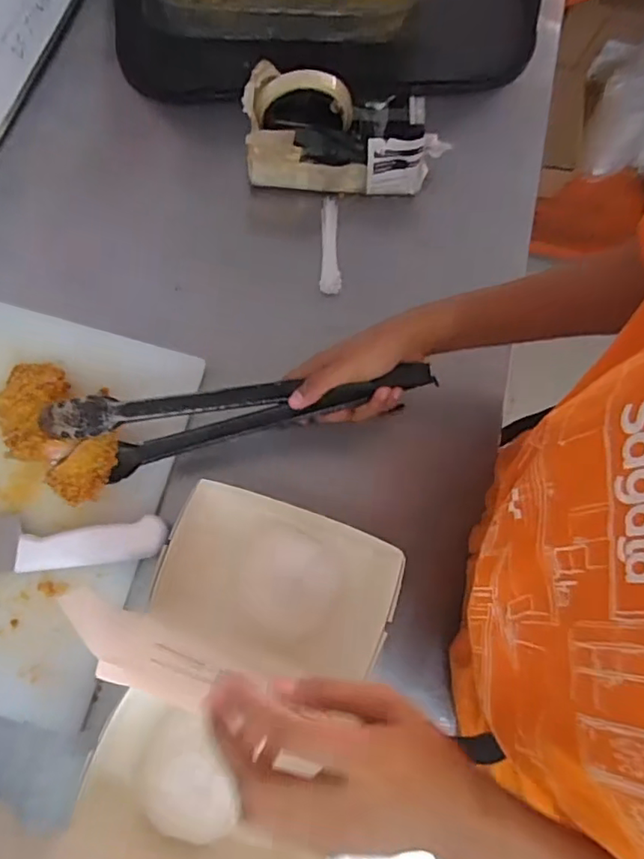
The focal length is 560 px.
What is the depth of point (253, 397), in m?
0.437
